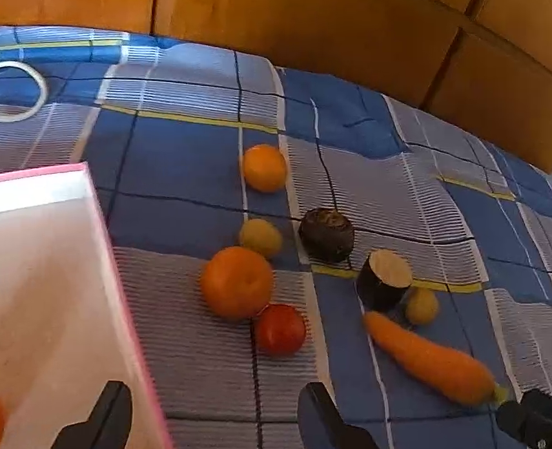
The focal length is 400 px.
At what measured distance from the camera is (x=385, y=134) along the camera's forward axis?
415 millimetres

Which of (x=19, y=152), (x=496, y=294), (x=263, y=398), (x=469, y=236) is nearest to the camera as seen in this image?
(x=263, y=398)

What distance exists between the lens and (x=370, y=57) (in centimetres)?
49.9

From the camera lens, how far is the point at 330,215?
0.957ft

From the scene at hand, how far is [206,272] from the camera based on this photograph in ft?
0.705

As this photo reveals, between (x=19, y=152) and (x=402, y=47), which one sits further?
(x=402, y=47)

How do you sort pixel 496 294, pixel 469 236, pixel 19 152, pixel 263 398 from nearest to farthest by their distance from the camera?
pixel 263 398 < pixel 19 152 < pixel 496 294 < pixel 469 236

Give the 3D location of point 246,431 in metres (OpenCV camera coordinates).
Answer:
(-0.013, 0.103, 0.180)

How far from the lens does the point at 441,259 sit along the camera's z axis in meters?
0.335

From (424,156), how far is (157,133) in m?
0.302

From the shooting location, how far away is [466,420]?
22.5 cm

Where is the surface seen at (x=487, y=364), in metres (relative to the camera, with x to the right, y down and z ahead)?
(0.170, 0.100, 0.266)

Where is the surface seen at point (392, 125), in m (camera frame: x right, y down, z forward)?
(0.145, -0.123, 0.465)

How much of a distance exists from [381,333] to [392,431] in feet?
0.209

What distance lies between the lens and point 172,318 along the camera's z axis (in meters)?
0.215

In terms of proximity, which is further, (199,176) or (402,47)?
(402,47)

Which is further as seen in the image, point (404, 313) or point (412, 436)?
point (404, 313)

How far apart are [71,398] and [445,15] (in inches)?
23.01

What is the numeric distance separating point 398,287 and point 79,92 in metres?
0.330

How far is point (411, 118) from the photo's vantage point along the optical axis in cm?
48.8

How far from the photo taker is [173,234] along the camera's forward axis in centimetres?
25.9

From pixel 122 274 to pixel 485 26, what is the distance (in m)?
0.568

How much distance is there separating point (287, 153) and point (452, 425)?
0.264 m
